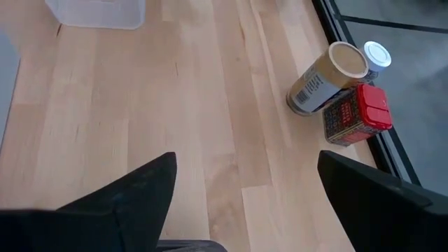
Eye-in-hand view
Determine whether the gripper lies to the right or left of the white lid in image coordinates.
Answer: left
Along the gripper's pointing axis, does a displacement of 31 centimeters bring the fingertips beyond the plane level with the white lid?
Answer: Yes.
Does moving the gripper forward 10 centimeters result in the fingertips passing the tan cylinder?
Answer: No.
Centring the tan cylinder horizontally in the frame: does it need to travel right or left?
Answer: left
